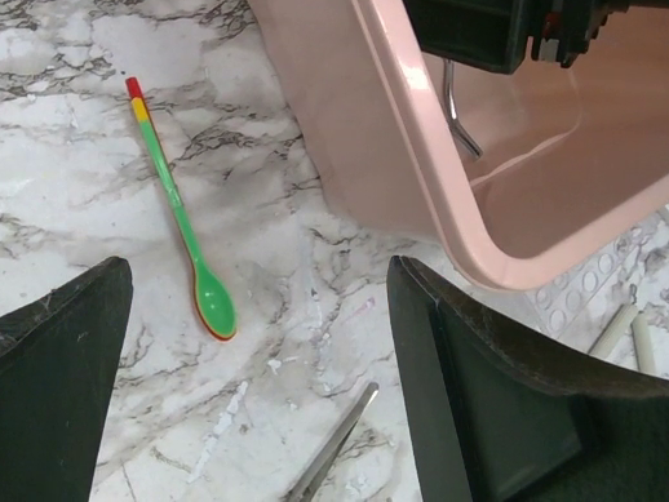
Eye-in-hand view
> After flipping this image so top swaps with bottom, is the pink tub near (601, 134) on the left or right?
right
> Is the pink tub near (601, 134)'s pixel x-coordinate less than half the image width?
no
